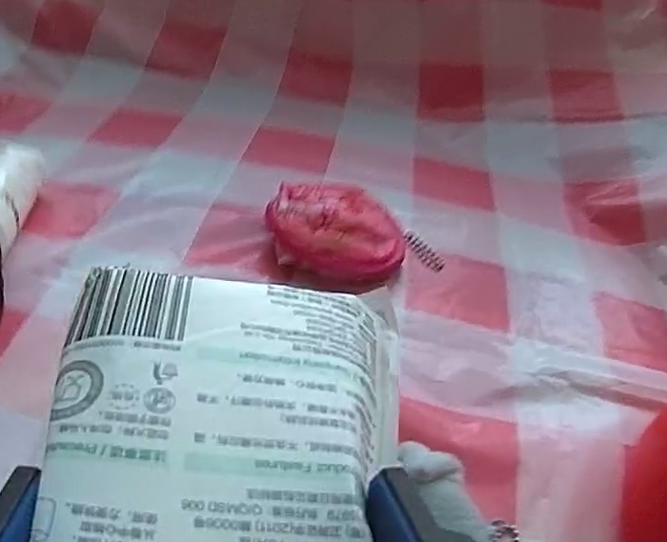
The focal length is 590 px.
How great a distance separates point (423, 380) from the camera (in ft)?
0.818

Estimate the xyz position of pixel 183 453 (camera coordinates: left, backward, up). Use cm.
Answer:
(2.7, -10.3, -3.4)

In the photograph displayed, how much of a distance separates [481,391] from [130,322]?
171mm

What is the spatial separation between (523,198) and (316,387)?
30.4 cm

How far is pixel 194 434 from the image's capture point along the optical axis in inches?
4.18

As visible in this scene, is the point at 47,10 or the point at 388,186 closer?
the point at 388,186

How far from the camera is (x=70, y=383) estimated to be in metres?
0.111

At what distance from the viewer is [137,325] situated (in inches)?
4.89

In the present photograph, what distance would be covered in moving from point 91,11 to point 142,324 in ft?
1.420

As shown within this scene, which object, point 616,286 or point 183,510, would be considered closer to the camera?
point 183,510

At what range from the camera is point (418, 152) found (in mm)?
412

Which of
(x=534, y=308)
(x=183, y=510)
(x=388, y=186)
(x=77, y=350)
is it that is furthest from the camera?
(x=388, y=186)

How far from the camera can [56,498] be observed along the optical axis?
0.092 metres

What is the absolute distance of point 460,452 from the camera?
22.3cm

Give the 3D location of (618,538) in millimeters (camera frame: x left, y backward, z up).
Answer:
(-121, -199, -101)

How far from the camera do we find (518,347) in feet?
0.898

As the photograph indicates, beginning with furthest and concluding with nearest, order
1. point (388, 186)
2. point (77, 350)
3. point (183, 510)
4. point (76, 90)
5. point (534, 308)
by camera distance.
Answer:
1. point (76, 90)
2. point (388, 186)
3. point (534, 308)
4. point (77, 350)
5. point (183, 510)

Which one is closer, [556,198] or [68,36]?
[556,198]

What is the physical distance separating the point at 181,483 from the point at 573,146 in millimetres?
402

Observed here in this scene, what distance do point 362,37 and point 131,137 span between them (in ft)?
0.686

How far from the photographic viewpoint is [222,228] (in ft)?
1.023

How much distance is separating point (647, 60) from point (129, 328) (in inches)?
18.41

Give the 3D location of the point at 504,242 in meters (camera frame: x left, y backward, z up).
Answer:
(-0.103, -0.343, 0.018)
